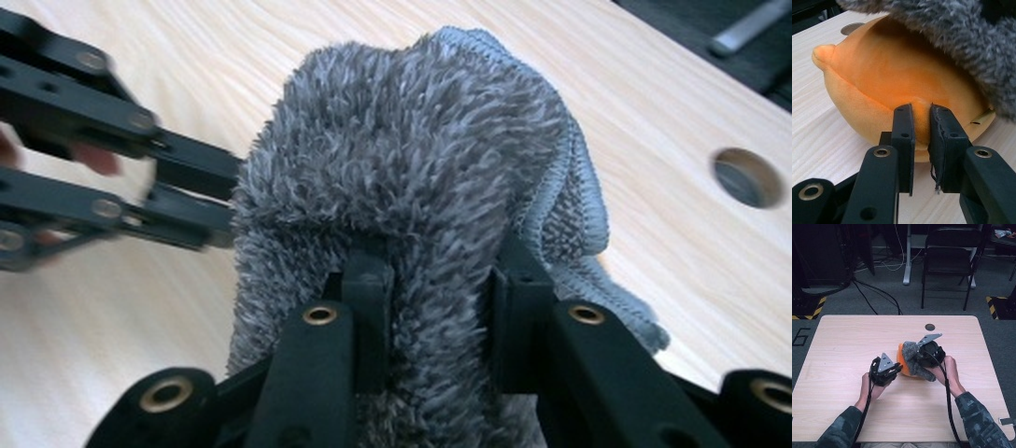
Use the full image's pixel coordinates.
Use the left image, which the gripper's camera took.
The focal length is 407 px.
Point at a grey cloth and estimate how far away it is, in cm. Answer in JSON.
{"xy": [411, 169], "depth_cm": 8.0}
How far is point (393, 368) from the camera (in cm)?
8.3
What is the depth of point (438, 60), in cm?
8.1
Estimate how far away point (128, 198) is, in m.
0.232
